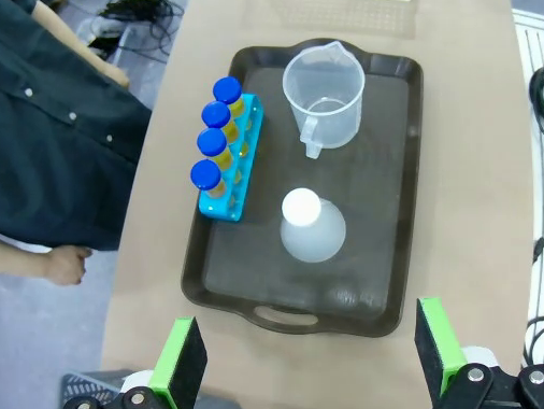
How far away from the viewer does the point at (517, 353) sit (millimetres)? Answer: 421
How far away from the viewer does the point at (277, 366) sit (millimetres)? Answer: 483
How far away from the viewer does the point at (33, 299) sit (millimetres)? Answer: 1627
How far away from the viewer does the point at (102, 215) sit (millimetres)? Answer: 720
How far away from the viewer does the point at (339, 322) sit (millimetres)? Answer: 468
How far away from the viewer does the point at (403, 144) sit (millimetres)? Answer: 517
Quick one: depth of the point at (284, 407) (millimetres)? Answer: 467
